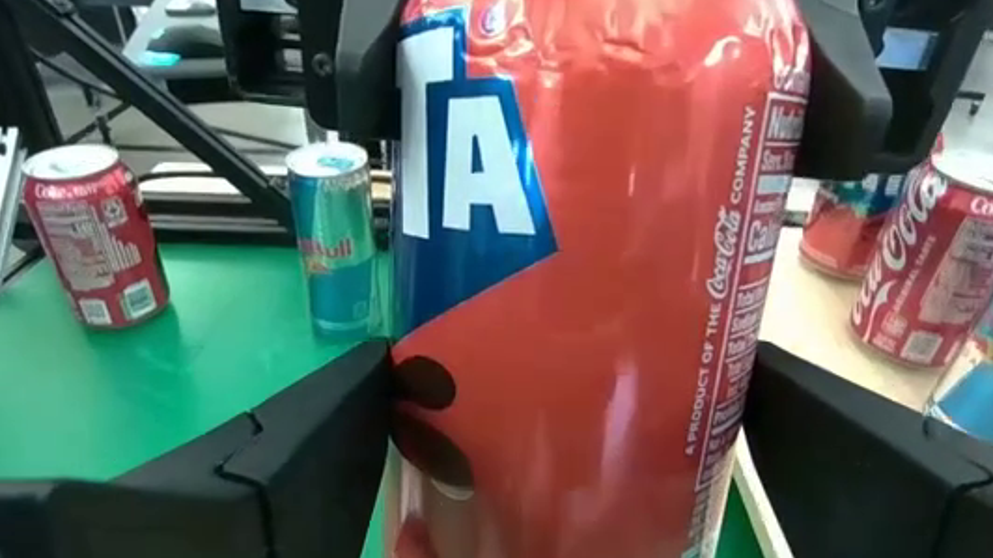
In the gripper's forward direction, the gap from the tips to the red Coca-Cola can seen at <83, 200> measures 27.8 cm.
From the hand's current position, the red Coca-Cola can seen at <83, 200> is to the left.
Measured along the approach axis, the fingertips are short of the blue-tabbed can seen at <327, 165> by 28.9 cm.
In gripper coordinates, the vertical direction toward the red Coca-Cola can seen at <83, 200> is down.
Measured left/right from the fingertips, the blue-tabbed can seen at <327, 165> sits 12.9 cm to the left.
